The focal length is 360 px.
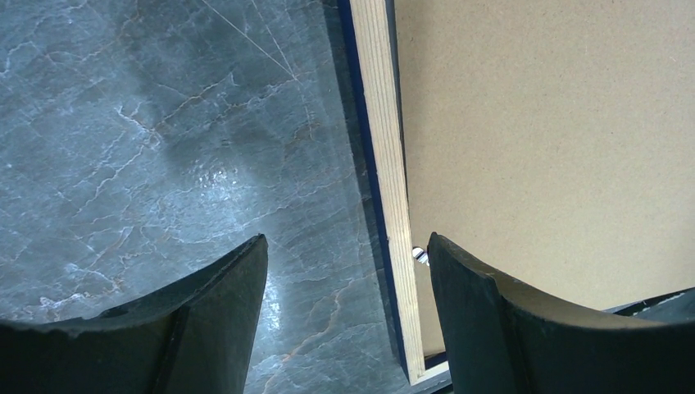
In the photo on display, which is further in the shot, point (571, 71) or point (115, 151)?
point (571, 71)

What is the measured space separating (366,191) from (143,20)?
133mm

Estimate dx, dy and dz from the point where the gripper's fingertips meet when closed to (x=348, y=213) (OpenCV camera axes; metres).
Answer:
(-0.001, -0.009, 0.066)

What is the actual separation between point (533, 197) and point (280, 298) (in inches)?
7.27

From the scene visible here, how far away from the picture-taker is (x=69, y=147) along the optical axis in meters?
0.151

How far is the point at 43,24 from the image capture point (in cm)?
12.9

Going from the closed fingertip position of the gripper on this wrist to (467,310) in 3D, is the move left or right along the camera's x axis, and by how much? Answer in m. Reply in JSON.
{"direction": "right", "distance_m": 0.035}

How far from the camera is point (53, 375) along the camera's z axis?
0.152 feet

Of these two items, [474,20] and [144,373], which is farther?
[474,20]

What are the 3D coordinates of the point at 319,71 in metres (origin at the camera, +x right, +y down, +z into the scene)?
(-0.016, -0.060, 0.168)

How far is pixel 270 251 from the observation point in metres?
0.211

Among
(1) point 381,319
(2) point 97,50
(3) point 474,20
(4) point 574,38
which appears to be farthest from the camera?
(1) point 381,319

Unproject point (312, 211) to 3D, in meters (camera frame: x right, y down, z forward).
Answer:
(-0.024, 0.007, 0.206)

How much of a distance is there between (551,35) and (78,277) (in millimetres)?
277

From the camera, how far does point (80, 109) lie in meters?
0.145

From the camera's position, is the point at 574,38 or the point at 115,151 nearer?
the point at 115,151

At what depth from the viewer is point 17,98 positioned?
0.449ft

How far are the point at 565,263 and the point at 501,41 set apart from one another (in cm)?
20.9

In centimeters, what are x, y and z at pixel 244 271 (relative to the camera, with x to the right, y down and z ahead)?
(-3.5, 2.3, 11.5)

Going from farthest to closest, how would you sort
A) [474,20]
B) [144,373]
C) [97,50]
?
[474,20] > [97,50] > [144,373]

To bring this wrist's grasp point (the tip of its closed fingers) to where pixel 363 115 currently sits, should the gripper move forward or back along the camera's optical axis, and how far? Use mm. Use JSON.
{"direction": "forward", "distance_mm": 25}

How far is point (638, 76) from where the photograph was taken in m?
0.220

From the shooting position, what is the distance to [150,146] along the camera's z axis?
0.161 metres

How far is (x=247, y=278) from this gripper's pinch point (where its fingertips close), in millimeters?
46

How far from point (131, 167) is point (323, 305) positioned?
148 millimetres

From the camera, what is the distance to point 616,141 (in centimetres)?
24.4

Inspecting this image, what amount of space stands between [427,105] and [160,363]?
161mm
